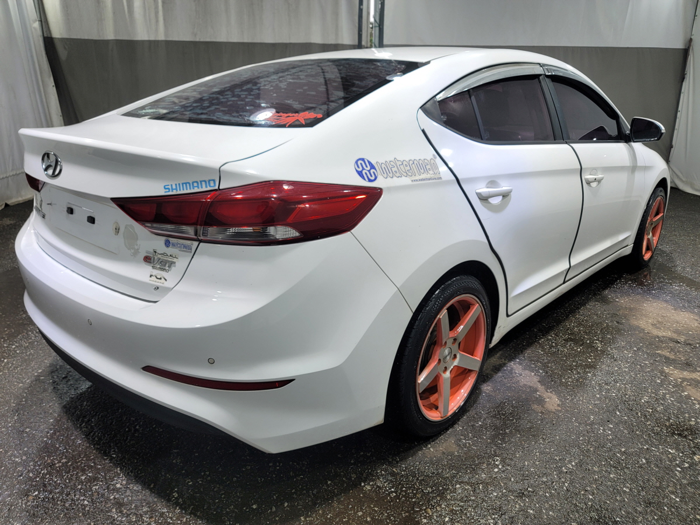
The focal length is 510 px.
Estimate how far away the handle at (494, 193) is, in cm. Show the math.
Edge pixels: (476, 195), (512, 188)
True size ≈ 12.8 cm
Size in pixels = √((512 − 476)² + (195 − 188)²) = 37 px
Distance from the camera = focal length × true size ÷ size in pixels = 510 × 12.8 ÷ 37 = 176.4 cm
